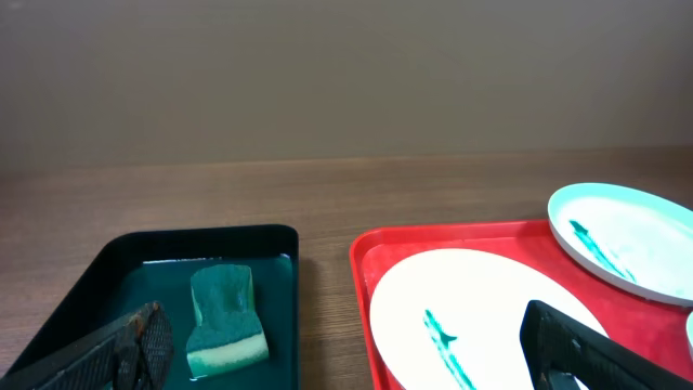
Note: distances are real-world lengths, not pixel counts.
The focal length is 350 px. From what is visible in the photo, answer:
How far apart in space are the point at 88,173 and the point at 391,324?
52.8 cm

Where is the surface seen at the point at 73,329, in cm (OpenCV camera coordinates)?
(-21.6, 10.6, 27.4)

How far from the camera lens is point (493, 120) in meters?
0.624

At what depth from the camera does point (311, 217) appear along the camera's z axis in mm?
451

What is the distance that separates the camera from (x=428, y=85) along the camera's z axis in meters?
0.574

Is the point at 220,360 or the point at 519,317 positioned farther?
the point at 519,317

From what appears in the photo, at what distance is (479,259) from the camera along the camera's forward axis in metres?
0.352

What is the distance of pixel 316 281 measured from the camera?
35.2 cm

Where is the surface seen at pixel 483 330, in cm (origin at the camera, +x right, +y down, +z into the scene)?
(11.5, 11.4, 29.6)

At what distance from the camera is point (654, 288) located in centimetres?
34.0

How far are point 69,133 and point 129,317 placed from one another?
60.0cm

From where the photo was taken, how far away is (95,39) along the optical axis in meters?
0.475

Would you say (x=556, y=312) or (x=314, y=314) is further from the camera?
(x=314, y=314)

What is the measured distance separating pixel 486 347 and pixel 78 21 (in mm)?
616

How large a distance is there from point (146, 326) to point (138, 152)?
56.7 cm

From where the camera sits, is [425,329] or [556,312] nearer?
[556,312]

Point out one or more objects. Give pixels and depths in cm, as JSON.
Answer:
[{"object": "tray", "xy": [374, 265], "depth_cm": 37.0}, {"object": "white plate", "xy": [487, 315], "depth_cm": 30.9}]

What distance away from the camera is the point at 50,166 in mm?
553
